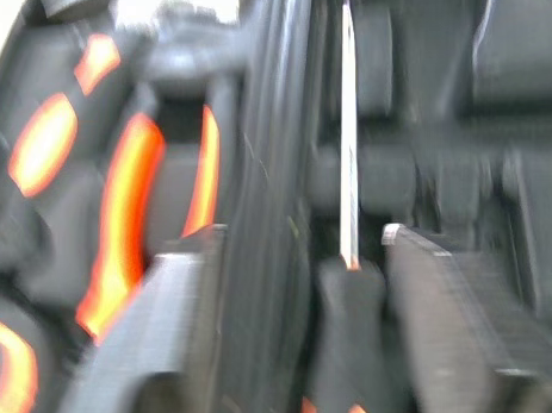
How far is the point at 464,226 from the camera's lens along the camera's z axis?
160mm

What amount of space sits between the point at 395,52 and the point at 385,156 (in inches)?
1.74

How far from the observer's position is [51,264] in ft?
0.57

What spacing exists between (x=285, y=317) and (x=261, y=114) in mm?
70

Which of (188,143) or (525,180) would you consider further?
(188,143)

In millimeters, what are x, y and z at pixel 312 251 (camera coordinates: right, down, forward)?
(11, 14, 146)

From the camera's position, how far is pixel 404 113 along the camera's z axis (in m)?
0.16

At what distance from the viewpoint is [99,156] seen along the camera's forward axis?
18.6 cm

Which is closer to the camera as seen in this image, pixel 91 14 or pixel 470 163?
pixel 470 163

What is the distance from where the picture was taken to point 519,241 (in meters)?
0.13

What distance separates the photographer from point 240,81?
0.18 m

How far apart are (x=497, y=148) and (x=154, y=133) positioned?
123 millimetres

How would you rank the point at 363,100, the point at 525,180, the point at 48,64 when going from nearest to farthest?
1. the point at 525,180
2. the point at 363,100
3. the point at 48,64

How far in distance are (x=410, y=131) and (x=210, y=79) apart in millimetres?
78

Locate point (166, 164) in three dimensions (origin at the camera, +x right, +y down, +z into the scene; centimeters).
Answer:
(-4.2, -1.6, 17.9)

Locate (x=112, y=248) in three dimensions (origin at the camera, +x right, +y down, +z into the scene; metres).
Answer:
(-0.058, 0.015, 0.165)

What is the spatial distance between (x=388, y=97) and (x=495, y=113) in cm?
3.5

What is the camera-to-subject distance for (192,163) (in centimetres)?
17.5

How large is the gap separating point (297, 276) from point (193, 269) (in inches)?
1.34

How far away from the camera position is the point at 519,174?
13.5 cm

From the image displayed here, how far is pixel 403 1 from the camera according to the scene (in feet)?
0.58

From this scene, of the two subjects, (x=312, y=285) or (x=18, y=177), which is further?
(x=18, y=177)

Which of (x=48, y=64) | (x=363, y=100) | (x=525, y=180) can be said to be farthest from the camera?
(x=48, y=64)
